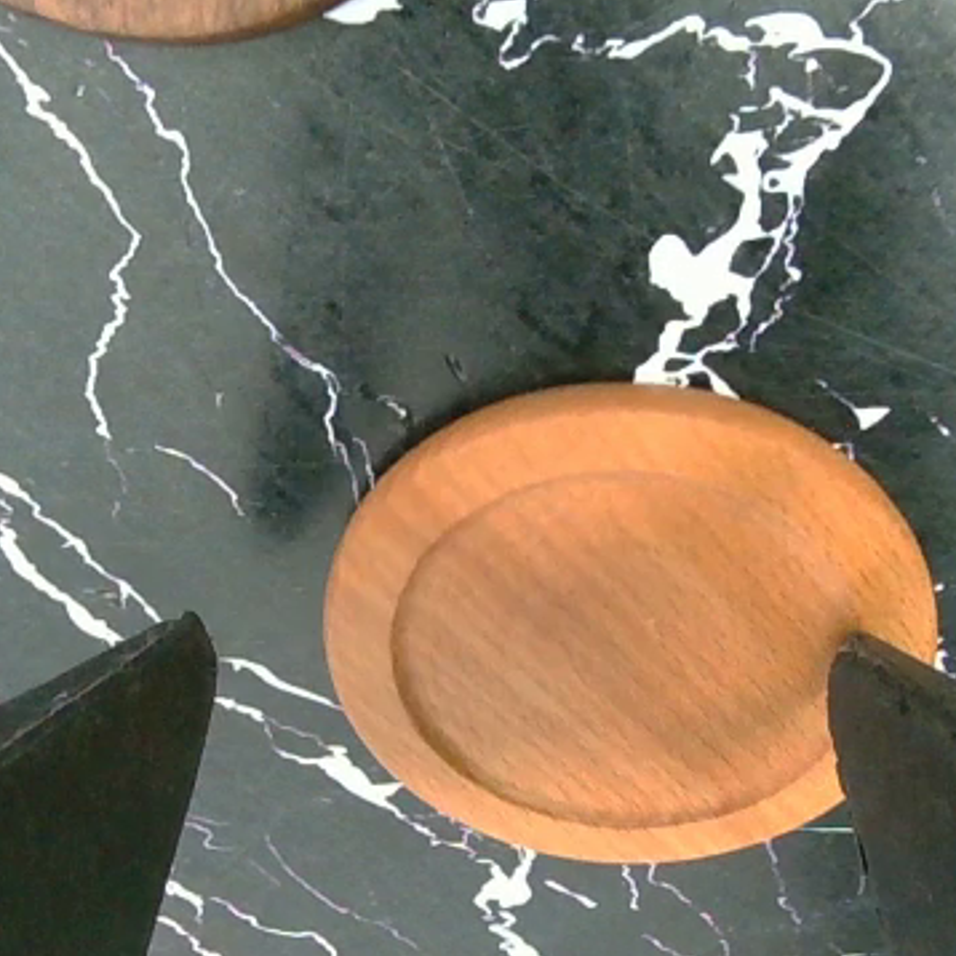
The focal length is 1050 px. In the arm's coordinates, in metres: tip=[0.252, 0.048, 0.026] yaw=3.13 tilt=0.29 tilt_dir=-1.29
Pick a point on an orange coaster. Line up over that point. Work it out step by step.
Orange coaster: at (596, 594)
Spot straight below the gripper: (515, 652)
Gap right in the image ≈ 0.012 m
Gap up in the image ≈ 0.013 m
Image right, in the arm's axes = (cos(yaw), sin(yaw)) = (cos(3.13), sin(3.13)) = (-1.000, 0.012)
Image up, in the arm's axes = (-sin(yaw), cos(yaw)) = (-0.012, -1.000)
Move = gap right × image right + gap up × image up = 0.012 × (-1.000, 0.012) + 0.013 × (-0.012, -1.000) = (-0.012, -0.013) m
Target = tip + move = (0.252, 0.048) + (-0.012, -0.013) = (0.240, 0.035) m
Distance to move = √((-0.012)² + (-0.013)²) = 0.018 m
Lined up already (within 0.02 m)? 0.018 < 0.02, so yes
